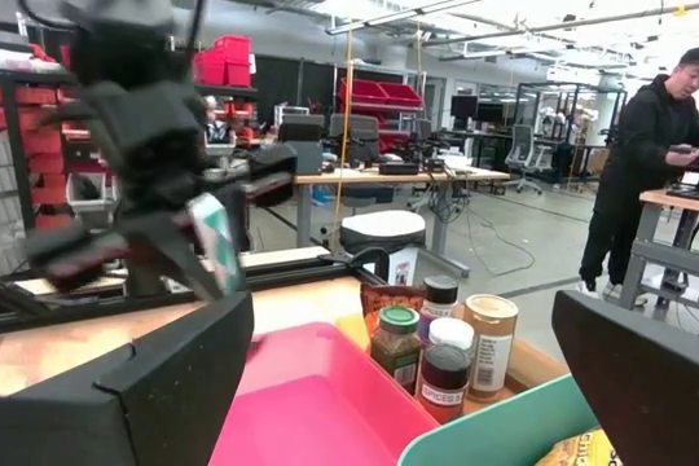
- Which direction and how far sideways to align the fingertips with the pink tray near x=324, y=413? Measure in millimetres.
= 52 to the left
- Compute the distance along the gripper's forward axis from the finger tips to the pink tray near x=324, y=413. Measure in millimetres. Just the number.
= 261
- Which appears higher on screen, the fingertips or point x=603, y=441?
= the fingertips
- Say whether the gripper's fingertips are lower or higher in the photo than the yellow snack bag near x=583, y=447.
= higher
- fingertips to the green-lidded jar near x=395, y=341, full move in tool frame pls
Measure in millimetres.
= 24 to the right, 202 down, 278 forward
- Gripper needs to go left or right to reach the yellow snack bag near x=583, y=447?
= right
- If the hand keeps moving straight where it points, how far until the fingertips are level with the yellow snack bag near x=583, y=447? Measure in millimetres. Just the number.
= 139
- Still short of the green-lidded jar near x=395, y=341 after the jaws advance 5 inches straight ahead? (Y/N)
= Y
